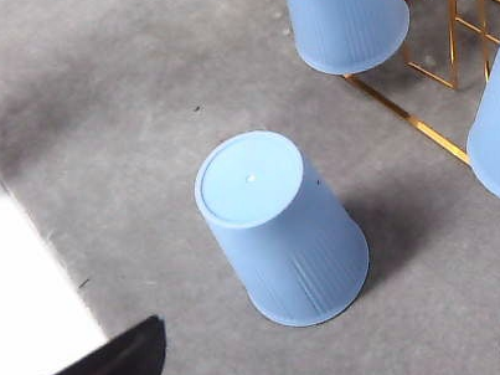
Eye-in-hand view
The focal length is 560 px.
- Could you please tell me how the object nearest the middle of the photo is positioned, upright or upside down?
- Upside down
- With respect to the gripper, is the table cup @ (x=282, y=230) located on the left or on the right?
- left
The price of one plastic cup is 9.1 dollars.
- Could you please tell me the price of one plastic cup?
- One plastic cup costs 9.1 dollars.
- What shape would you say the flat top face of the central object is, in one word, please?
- Round
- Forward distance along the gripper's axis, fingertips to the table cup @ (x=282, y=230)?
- ~13.5 cm
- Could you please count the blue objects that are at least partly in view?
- Three blue objects
